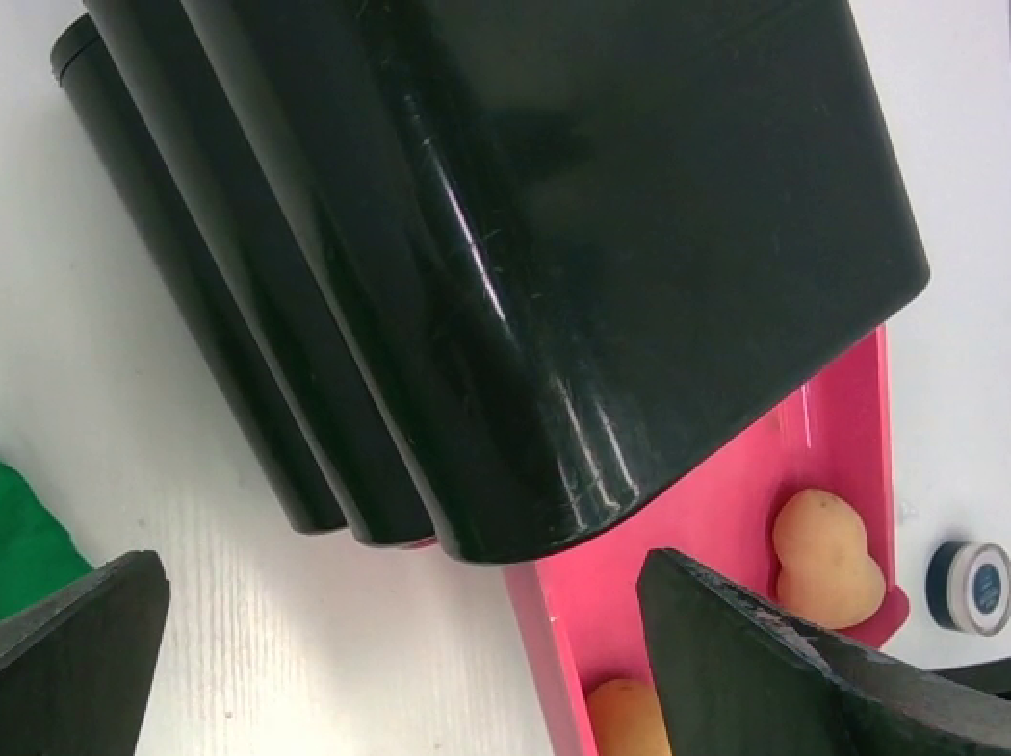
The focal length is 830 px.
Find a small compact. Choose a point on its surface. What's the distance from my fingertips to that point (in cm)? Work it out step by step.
Where the fingertips would meet: pixel (401, 568), depth ≈ 14.9 cm
Small compact: pixel (967, 578), depth ≈ 55.4 cm
Forward = object depth − fingertip depth = 55.4 − 14.9 = 40.5 cm
Right of the fingertips ≈ 37.5 cm
Down from the fingertips ≈ 5.8 cm
Total distance = √(forward² + right² + down²) = √(40.5² + 37.5² + 5.8²) = 55.5 cm
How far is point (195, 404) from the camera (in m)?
0.330
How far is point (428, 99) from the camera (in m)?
0.182
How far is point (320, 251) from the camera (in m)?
0.200
